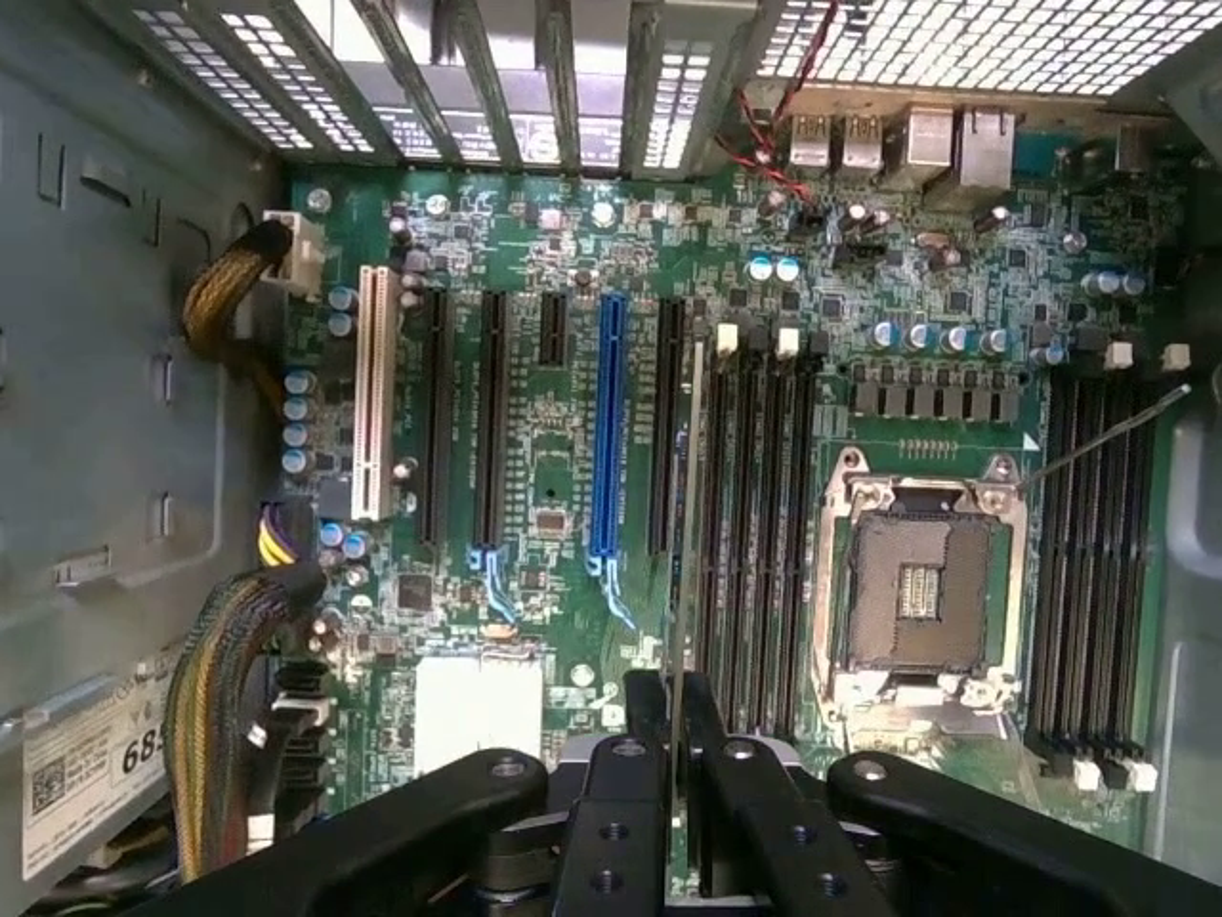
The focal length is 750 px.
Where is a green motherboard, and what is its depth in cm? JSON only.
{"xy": [447, 669], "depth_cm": 26.6}
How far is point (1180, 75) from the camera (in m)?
0.21
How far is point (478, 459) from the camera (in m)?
0.26
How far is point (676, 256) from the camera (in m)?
0.27
